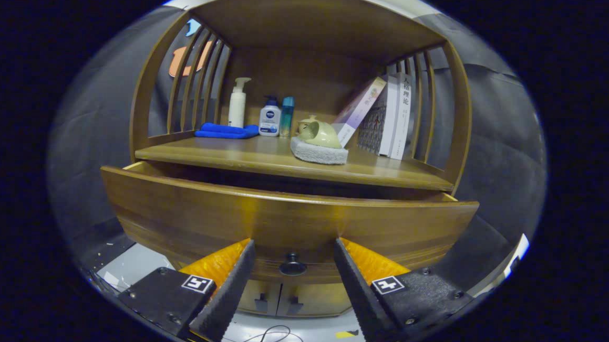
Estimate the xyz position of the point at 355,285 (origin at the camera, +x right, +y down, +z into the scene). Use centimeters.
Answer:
(3.2, 7.8, 7.4)

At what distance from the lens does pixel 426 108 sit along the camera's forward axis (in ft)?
0.919

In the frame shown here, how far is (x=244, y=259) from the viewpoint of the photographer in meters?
0.102

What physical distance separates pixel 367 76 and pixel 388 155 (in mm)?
330

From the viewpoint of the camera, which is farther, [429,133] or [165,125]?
[165,125]

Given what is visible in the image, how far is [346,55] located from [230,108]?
42.6cm

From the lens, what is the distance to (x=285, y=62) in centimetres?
43.0

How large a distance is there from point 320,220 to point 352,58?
589mm

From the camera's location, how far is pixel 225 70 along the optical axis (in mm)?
403

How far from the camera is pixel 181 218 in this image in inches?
4.95

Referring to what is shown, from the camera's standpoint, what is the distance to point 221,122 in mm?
485

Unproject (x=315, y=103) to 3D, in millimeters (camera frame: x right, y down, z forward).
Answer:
(36, -238, 487)

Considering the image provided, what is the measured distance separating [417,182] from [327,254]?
0.543 ft

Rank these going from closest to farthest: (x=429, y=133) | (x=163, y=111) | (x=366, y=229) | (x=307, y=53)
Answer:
1. (x=366, y=229)
2. (x=429, y=133)
3. (x=307, y=53)
4. (x=163, y=111)

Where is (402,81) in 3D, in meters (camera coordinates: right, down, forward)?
(0.249, -0.258, 0.312)

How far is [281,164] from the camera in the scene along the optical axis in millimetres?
189

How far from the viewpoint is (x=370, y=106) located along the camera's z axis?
1.141 ft

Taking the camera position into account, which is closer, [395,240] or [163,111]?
[395,240]

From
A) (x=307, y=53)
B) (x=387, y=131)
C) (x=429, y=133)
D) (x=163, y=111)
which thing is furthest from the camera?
(x=163, y=111)

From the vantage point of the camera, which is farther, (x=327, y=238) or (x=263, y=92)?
(x=263, y=92)

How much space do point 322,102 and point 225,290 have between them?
0.542m

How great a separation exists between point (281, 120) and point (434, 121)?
0.406m

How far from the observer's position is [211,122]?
44.2cm
